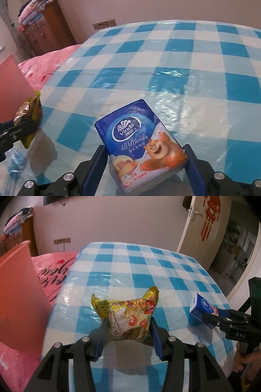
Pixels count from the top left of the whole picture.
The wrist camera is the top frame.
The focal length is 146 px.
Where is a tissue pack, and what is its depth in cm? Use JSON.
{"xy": [143, 143], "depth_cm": 10.7}
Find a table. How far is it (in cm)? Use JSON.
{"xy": [215, 72], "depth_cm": 20.1}
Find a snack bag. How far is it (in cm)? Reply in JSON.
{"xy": [30, 117], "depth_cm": 14.6}
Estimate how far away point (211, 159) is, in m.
0.129
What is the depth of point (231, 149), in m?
0.129
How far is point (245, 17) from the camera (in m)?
0.861
